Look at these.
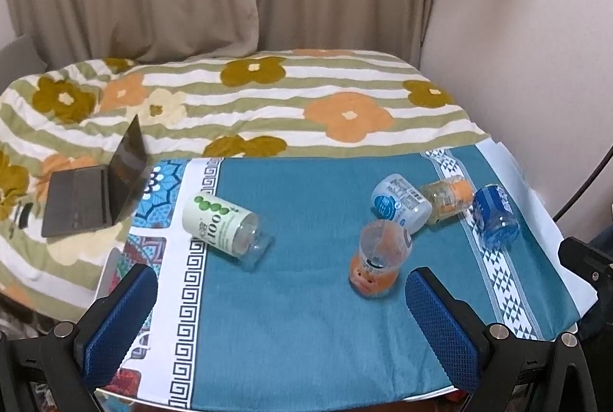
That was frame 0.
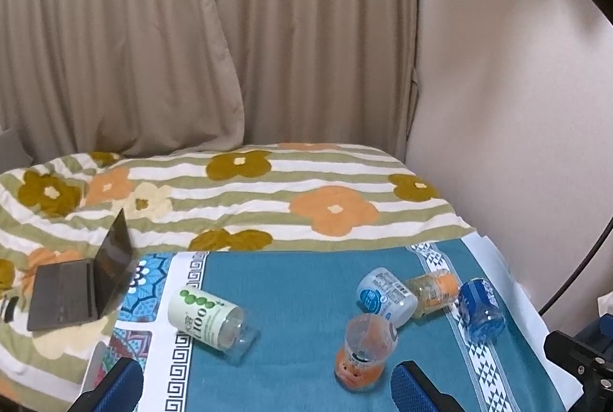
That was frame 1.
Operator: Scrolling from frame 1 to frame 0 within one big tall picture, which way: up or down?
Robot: down
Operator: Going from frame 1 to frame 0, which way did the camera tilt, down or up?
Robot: down
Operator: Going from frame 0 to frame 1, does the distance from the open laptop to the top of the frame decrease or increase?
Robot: increase
